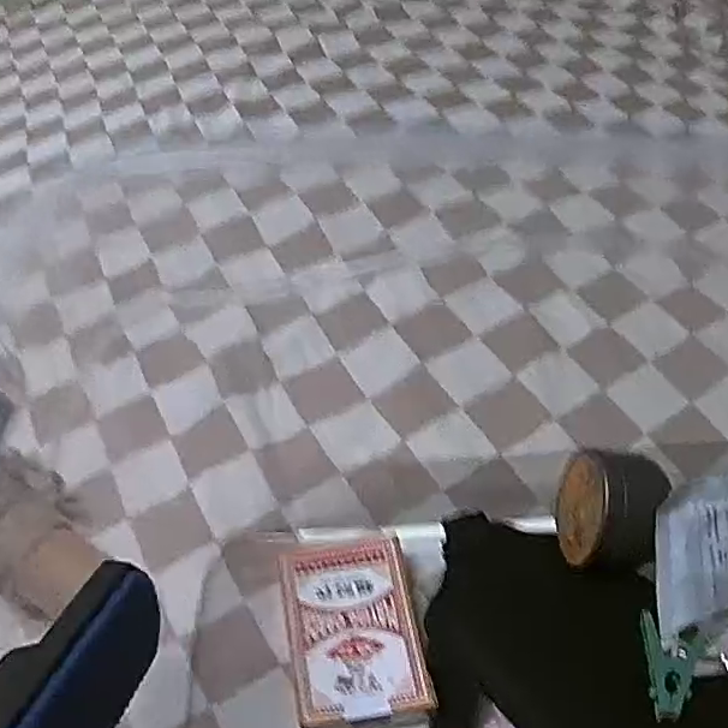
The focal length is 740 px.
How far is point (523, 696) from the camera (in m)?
0.27
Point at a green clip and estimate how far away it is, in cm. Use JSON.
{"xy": [669, 669], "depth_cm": 27.3}
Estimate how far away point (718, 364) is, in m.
0.45
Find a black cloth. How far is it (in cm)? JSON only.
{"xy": [589, 687], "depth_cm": 27.5}
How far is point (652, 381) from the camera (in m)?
0.44
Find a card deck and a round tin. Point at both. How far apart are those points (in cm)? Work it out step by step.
Card deck: at (357, 636), depth: about 30.7 cm
Round tin: at (607, 507), depth: about 30.3 cm
Gap across the image: about 12.2 cm
Depth gap = 30.7 - 30.3 = 0.4 cm
Straight-line distance = sqrt(gap across the image^2 + depth gap^2) = sqrt(12.2^2 + 0.4^2) = 12.2 cm
